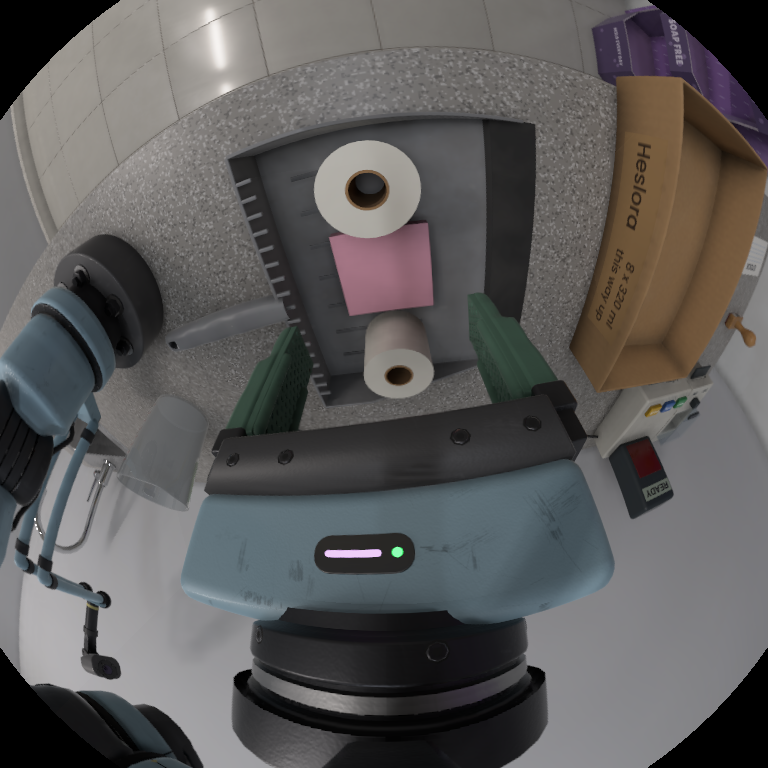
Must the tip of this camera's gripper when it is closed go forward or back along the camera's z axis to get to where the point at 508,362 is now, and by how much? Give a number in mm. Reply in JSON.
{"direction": "back", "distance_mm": 59}

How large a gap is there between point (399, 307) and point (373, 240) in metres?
0.07

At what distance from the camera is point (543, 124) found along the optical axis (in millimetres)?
123

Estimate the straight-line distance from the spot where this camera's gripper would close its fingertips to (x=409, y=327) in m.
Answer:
0.09

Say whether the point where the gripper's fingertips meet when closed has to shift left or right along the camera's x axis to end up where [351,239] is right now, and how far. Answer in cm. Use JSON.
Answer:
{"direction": "left", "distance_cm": 2.5}

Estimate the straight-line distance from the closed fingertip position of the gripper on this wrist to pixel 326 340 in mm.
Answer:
143

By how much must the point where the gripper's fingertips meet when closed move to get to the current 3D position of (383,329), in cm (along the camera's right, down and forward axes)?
(-0.1, -1.8, 8.9)

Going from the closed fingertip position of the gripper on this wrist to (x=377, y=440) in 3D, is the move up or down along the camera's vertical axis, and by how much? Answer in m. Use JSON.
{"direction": "down", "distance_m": 0.043}

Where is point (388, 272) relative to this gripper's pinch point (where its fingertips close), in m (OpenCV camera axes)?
(0.003, -0.061, 0.065)

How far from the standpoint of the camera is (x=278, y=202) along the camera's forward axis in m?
0.17

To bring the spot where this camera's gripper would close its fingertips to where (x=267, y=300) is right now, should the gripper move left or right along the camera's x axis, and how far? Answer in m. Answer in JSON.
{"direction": "left", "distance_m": 0.089}

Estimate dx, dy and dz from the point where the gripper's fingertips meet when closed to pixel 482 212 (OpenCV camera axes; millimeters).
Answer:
(78, -106, 33)

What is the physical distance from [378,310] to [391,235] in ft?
0.23

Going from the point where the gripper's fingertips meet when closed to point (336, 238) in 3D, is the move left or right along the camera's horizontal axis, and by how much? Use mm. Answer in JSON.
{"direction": "left", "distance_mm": 37}

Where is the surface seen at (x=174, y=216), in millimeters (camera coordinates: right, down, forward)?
(-185, -148, 168)

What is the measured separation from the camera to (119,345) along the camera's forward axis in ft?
0.66

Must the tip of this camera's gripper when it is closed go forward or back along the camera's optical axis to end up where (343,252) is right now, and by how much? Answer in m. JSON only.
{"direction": "forward", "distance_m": 0.051}

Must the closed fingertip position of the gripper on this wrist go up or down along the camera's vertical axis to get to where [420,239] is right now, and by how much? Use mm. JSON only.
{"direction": "up", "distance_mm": 82}

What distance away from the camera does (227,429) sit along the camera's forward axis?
0.09 meters

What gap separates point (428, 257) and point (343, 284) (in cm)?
7.3
